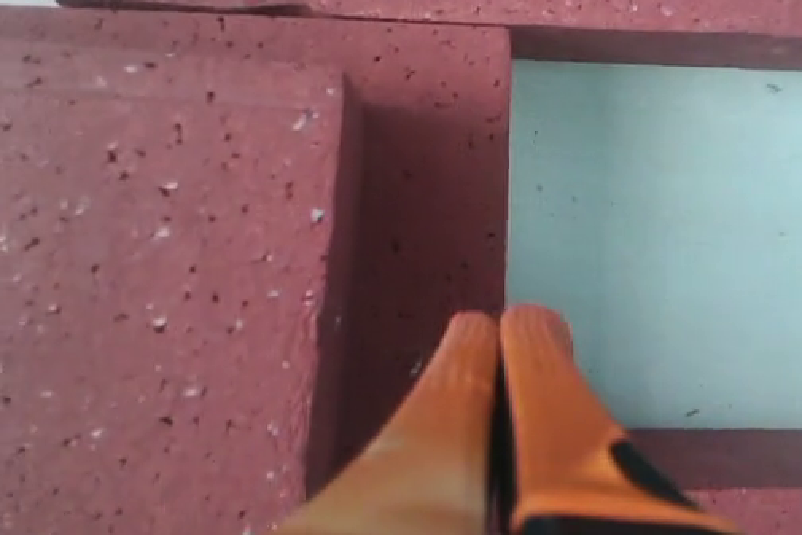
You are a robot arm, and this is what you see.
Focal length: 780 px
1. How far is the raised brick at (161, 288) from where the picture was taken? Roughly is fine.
15 centimeters
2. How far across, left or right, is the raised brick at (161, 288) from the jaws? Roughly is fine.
Left by 6 centimeters
